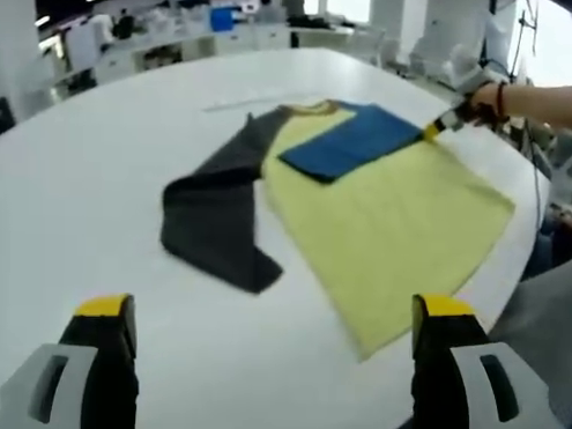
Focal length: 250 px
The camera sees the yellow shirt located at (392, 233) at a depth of 0.261 meters.
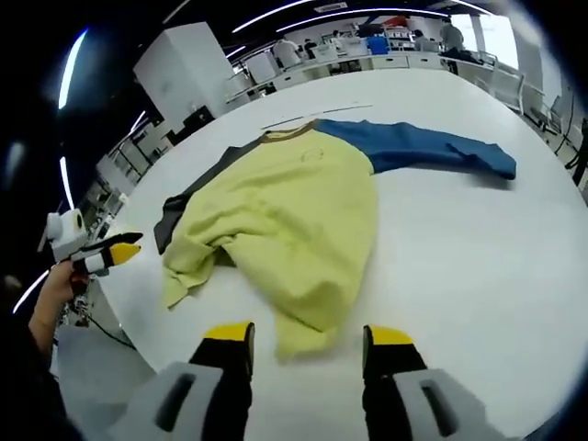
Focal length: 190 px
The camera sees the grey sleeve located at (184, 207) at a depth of 0.342 meters.
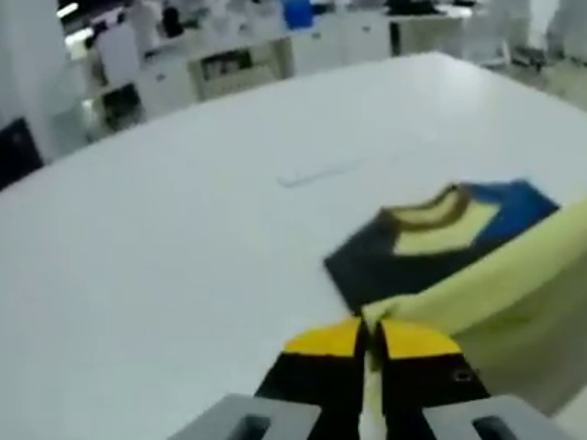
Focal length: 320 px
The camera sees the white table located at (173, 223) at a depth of 0.508 meters.
